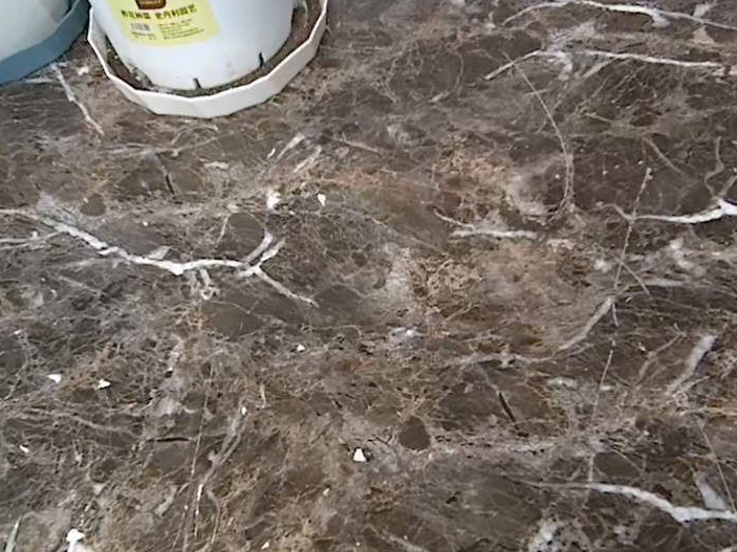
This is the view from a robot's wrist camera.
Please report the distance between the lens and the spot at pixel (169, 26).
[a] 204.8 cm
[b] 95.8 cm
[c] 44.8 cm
c

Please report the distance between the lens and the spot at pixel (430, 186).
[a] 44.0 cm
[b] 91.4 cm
a

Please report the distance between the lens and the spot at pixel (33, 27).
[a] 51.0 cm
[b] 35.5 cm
a

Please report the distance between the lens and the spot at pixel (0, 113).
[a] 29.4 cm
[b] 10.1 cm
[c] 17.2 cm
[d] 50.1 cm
d

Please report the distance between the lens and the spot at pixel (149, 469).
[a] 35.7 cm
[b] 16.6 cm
a

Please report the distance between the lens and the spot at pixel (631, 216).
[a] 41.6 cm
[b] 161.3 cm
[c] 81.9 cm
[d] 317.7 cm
a

